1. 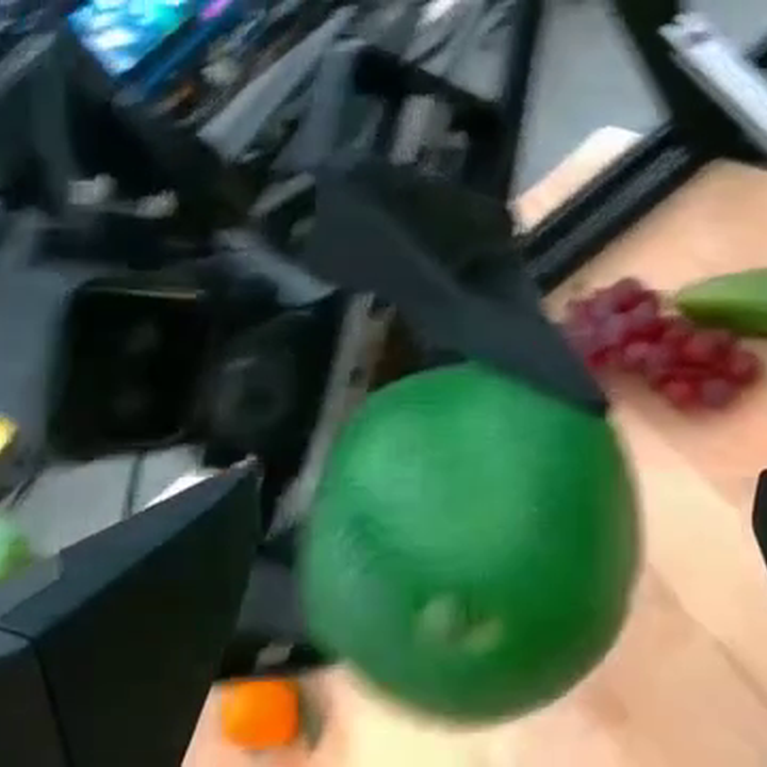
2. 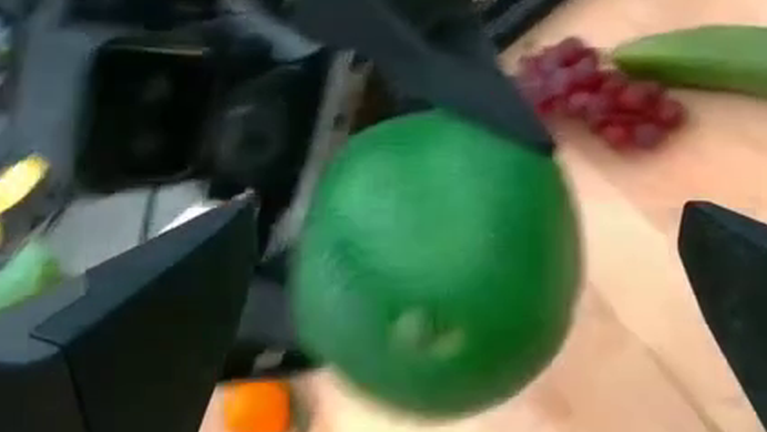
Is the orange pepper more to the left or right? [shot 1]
left
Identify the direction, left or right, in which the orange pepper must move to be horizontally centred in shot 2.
right
